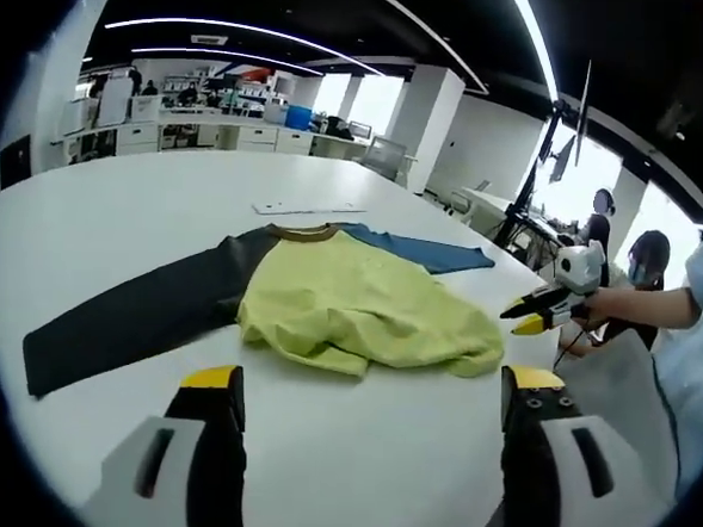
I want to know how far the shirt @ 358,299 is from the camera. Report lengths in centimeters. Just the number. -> 33.4
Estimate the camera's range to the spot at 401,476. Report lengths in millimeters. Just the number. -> 153
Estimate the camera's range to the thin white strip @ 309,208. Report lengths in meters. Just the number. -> 0.561
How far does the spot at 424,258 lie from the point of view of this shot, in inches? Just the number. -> 19.9
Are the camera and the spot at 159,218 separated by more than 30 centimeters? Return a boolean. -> true
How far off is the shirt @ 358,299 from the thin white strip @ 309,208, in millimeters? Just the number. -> 305
